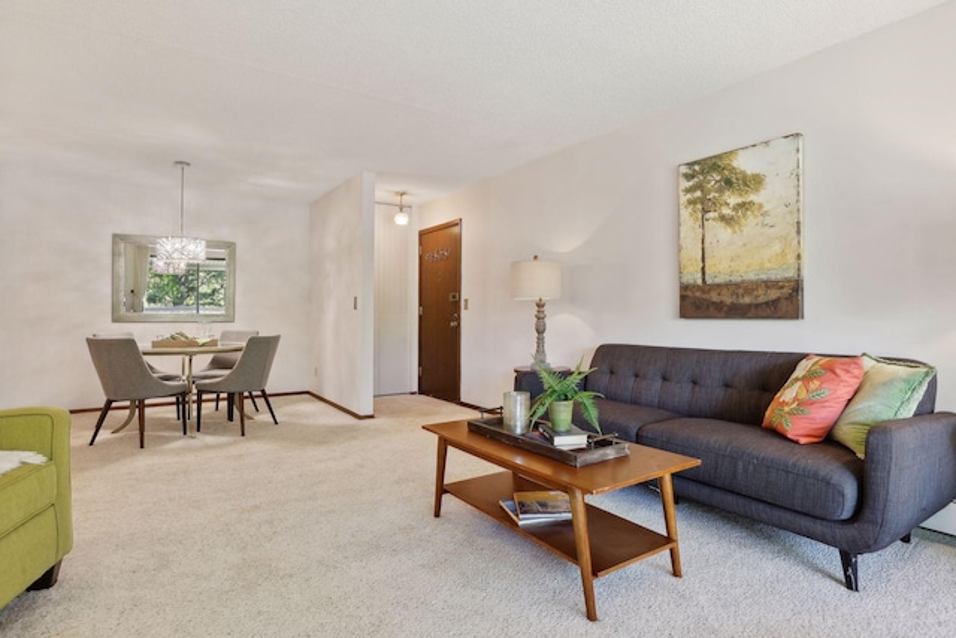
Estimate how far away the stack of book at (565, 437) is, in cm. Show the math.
Opposite edges: (538, 430), (589, 434)
True span ≈ 19.8 cm
Span in the image = sqrt((589 - 538)^2 + (434 - 430)^2) = 51 px
Focal length ≈ 520 px
Depth = focal length * true span / span in the image = 520 * 19.8 / 51 = 201.9 cm
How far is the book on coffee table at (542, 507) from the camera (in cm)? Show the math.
Opposite edges: (515, 506), (570, 505)
True span ≈ 22.6 cm
Span in the image = sqrt((570 - 515)^2 + (506 - 505)^2) = 55 px
Depth = focal length * true span / span in the image = 520 * 22.6 / 55 = 213.7 cm
